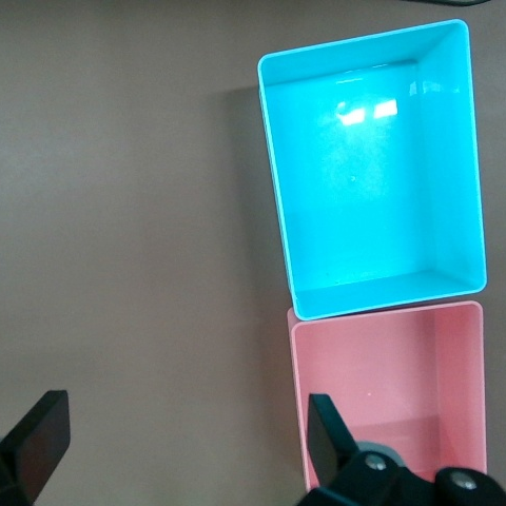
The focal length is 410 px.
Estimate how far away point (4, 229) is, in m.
0.59
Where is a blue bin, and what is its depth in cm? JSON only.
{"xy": [369, 118], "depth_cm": 57.8}
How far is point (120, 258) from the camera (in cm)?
60.0
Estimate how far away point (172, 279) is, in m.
0.61
